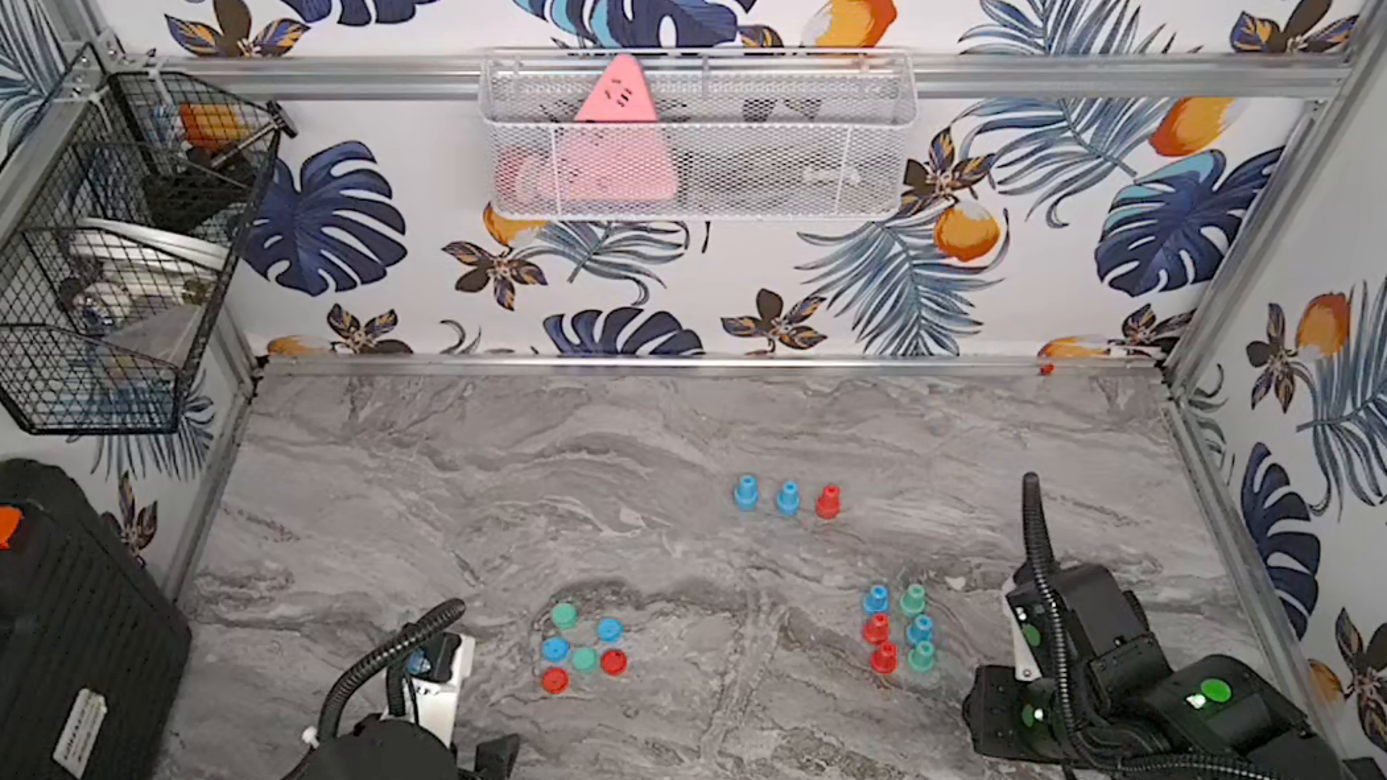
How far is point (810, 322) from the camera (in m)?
1.239
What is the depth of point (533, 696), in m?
0.962
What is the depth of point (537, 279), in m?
1.189
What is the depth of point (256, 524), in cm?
109.3
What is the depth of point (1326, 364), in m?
1.007
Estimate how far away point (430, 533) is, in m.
1.080
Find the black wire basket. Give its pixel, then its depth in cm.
(91, 289), 84.4 cm
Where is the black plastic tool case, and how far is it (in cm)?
(37, 675), 74.2 cm
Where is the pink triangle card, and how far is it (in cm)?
(616, 145), 93.0 cm
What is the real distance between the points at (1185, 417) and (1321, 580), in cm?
29.9
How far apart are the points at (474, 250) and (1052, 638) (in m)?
0.803
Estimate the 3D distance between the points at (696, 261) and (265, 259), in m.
0.509
